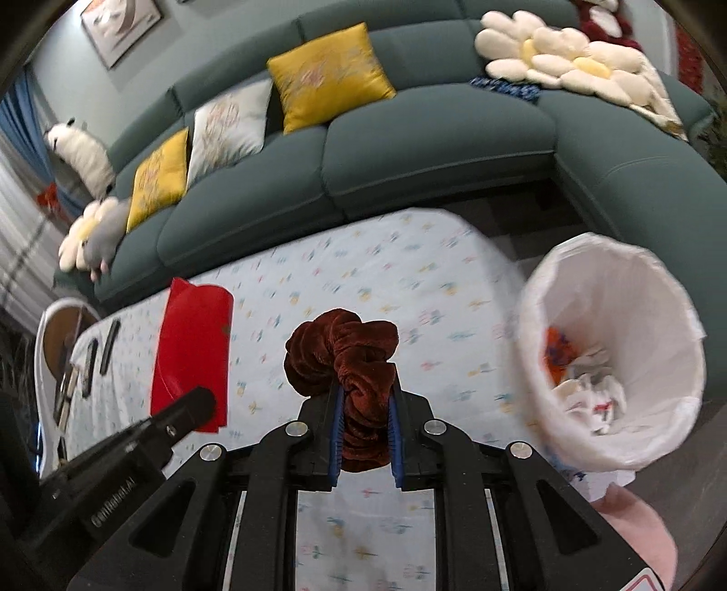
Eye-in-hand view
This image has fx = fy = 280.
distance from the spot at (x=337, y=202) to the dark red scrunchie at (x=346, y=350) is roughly 726mm
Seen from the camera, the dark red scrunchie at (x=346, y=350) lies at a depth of 107mm.
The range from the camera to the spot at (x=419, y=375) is 260mm.
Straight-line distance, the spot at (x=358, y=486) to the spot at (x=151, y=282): 1170mm.
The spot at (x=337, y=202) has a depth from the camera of 760mm.
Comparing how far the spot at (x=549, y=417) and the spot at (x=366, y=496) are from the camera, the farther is the spot at (x=366, y=496).
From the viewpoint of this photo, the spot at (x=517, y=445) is 67mm away.
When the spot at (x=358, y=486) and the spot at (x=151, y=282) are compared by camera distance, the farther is the spot at (x=151, y=282).
